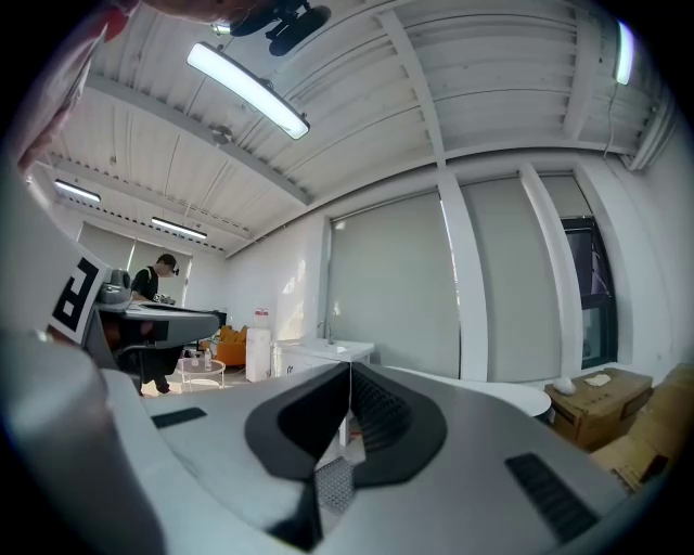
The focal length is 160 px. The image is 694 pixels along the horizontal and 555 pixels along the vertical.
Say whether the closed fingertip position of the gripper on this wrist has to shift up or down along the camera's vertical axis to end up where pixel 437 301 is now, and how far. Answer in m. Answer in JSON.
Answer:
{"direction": "down", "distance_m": 0.158}

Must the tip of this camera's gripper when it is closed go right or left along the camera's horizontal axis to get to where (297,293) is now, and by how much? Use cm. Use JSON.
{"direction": "left", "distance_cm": 72.9}

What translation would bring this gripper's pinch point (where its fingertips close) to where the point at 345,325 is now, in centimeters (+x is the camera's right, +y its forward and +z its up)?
(-3.9, 183.5, -49.7)

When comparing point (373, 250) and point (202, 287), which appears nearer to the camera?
point (373, 250)

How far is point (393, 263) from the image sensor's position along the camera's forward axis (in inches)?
71.19

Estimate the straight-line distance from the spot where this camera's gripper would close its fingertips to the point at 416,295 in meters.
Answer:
1.654

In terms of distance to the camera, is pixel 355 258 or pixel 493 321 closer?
pixel 493 321

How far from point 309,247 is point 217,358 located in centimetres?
235.4

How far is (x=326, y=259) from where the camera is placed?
7.477ft

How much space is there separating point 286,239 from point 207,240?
9.556 ft

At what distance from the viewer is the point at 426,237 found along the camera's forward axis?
1.668 metres

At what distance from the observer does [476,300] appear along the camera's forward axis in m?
1.179

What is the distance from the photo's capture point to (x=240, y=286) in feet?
11.420

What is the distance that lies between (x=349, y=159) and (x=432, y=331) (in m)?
2.142

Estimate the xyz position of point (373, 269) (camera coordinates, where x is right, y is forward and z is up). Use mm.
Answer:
(288, 1920, 129)

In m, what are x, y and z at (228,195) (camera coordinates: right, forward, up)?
(-2.009, 2.193, 1.410)

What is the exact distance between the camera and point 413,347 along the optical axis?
4.926 feet

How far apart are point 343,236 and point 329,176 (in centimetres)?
86.7

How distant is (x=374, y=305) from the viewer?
1816 millimetres

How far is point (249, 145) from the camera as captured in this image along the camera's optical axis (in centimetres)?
145.0

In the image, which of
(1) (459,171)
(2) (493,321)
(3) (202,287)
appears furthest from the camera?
(3) (202,287)

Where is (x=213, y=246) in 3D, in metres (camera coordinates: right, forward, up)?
(-4.030, 4.007, 1.001)

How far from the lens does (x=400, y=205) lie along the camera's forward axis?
75.45 inches

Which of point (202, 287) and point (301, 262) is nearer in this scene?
point (301, 262)

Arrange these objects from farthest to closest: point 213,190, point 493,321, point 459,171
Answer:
1. point 213,190
2. point 459,171
3. point 493,321

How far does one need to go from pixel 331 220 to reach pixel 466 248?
1.897 meters

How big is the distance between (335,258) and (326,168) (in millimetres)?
1213
